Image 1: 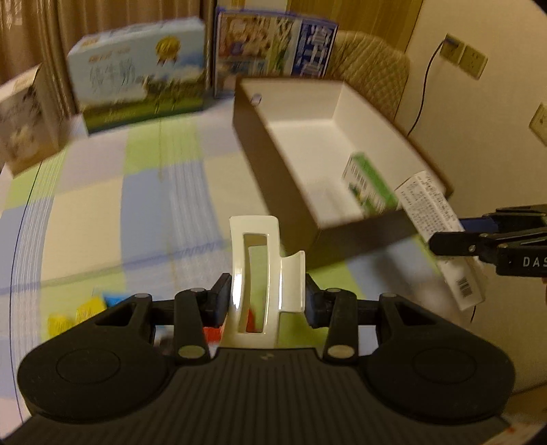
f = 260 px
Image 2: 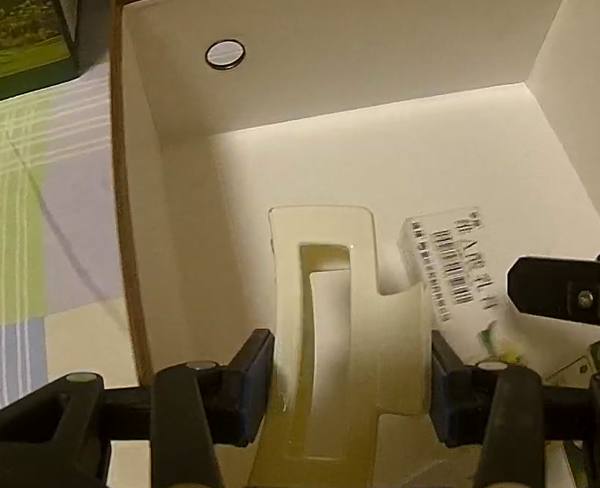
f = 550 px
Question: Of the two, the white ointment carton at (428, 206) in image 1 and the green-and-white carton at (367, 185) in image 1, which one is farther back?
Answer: The green-and-white carton

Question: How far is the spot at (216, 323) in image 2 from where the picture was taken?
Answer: 260 mm

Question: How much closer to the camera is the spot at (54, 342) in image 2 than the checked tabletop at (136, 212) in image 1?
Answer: 95 mm

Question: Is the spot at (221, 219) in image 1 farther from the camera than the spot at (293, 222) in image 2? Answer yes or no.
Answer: Yes

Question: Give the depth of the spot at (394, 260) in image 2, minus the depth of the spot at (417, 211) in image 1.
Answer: 89 mm

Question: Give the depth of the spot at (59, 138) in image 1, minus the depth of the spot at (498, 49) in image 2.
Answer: 130 mm

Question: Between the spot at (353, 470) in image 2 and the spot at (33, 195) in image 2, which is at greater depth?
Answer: The spot at (33, 195) in image 2

